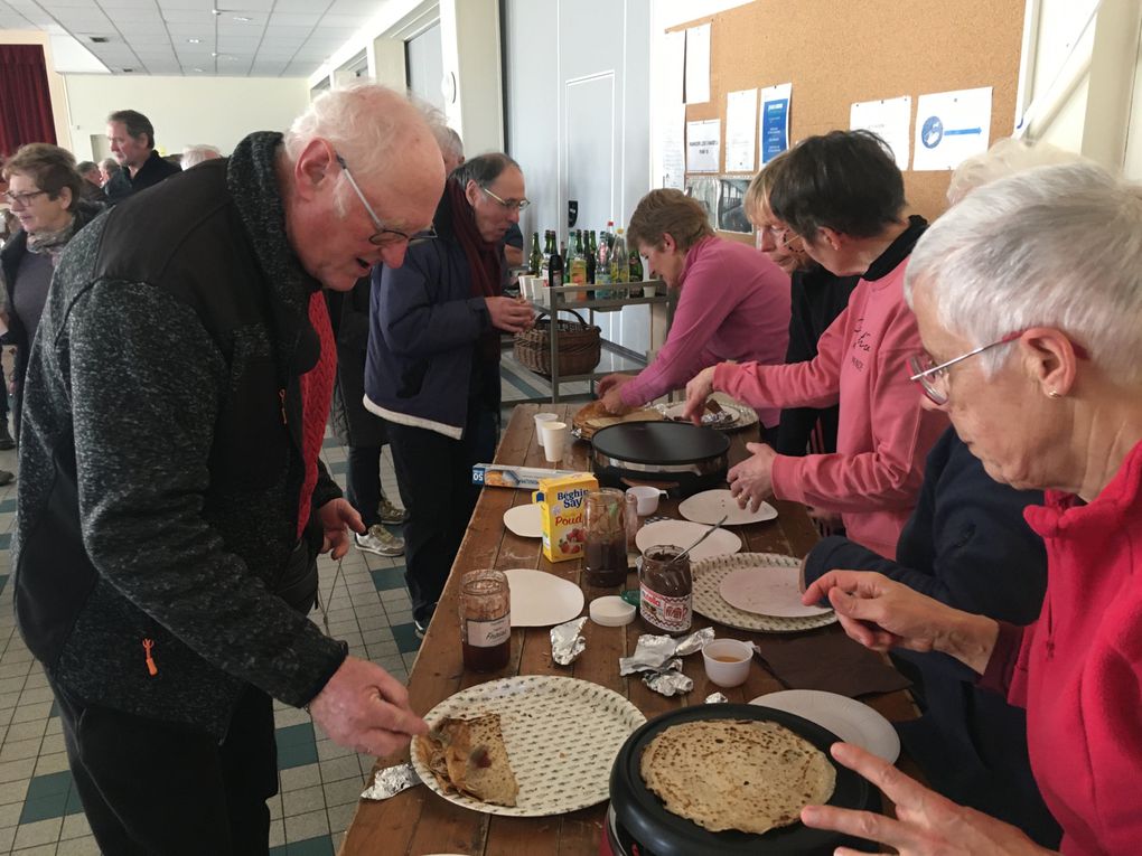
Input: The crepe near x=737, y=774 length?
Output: about 0.8 ft
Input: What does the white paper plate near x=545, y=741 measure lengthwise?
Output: about 1.1 ft
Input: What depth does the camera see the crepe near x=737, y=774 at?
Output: about 4.9 ft
